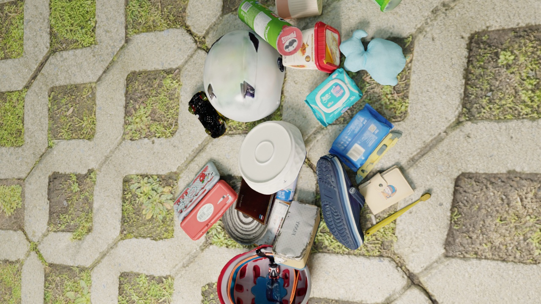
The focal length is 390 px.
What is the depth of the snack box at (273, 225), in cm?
108.8
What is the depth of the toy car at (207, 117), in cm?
113.0
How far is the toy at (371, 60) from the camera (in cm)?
95.4
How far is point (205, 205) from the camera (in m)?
1.113
